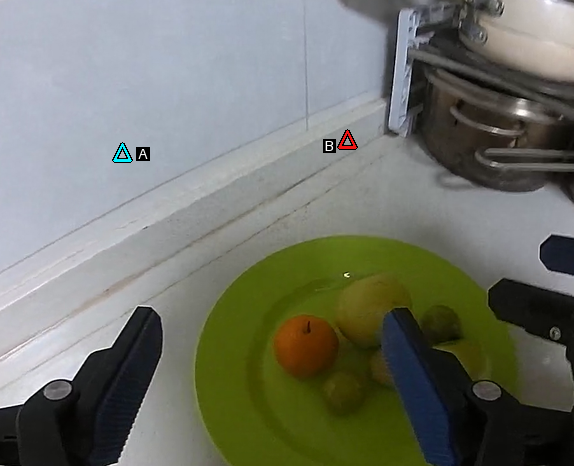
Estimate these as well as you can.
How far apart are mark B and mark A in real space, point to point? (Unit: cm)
25.8 centimeters
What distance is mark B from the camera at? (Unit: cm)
43.4 centimeters
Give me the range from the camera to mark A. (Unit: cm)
27.0 centimeters
